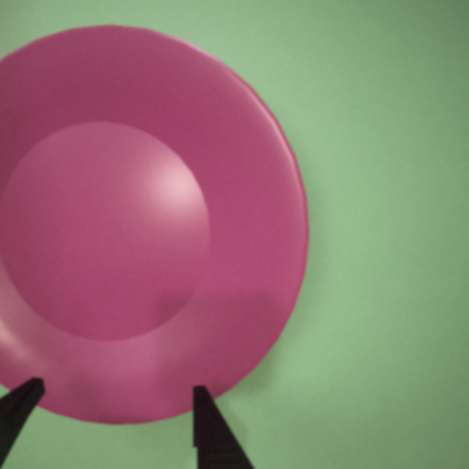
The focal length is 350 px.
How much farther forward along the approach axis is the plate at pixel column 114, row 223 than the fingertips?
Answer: 0.023 m.
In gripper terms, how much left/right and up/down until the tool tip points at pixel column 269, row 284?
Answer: Right 0.067 m / up 0.046 m.
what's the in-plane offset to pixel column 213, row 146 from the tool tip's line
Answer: Right 0.043 m / up 0.104 m.
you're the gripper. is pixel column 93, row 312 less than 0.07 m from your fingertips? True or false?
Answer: True.
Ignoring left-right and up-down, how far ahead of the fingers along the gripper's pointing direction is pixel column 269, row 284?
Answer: 0.011 m.
